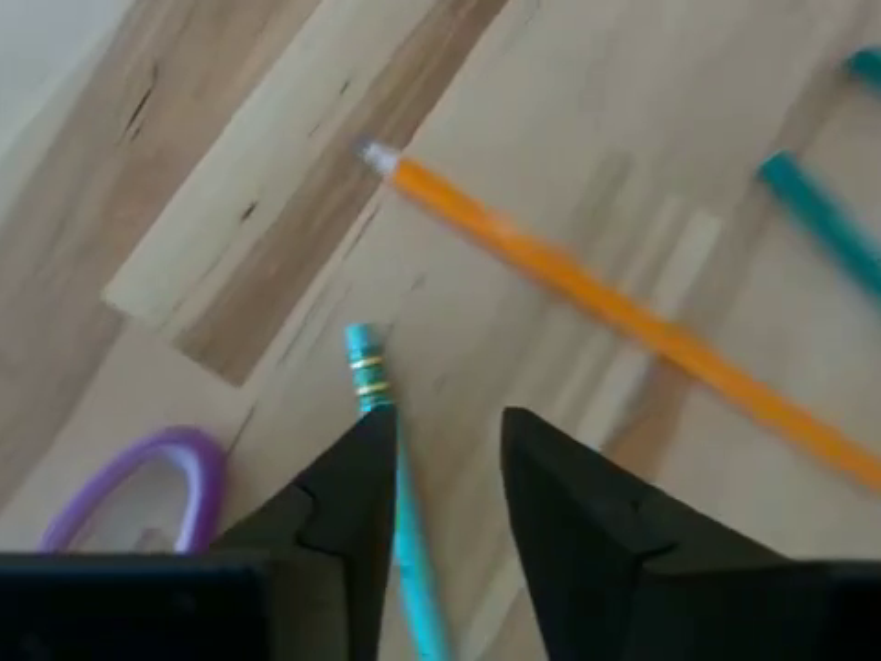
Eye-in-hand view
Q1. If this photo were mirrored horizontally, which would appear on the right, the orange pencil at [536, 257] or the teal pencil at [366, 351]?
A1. the teal pencil

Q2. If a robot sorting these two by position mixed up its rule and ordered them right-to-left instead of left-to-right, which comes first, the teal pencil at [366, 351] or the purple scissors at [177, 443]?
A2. the teal pencil

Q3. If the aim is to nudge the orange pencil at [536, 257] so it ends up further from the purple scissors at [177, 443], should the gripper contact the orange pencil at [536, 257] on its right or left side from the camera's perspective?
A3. left

